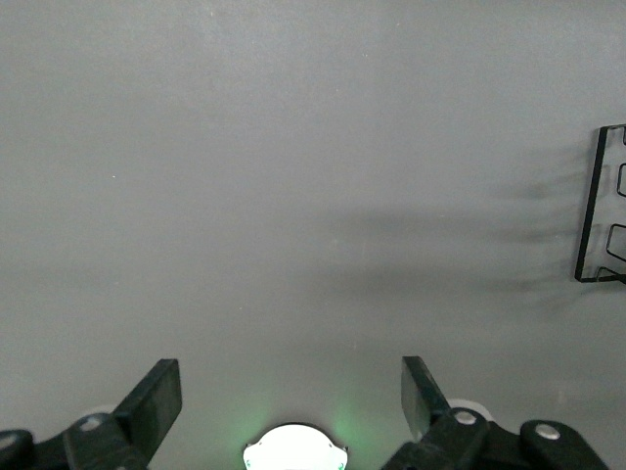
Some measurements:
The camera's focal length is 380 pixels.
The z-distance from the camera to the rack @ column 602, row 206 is 53.4cm.
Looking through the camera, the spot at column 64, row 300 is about 58.9cm away.
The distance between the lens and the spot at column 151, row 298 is 58.8cm.
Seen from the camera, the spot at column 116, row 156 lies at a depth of 51.7cm.
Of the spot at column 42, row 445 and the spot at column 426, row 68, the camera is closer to the spot at column 42, row 445.
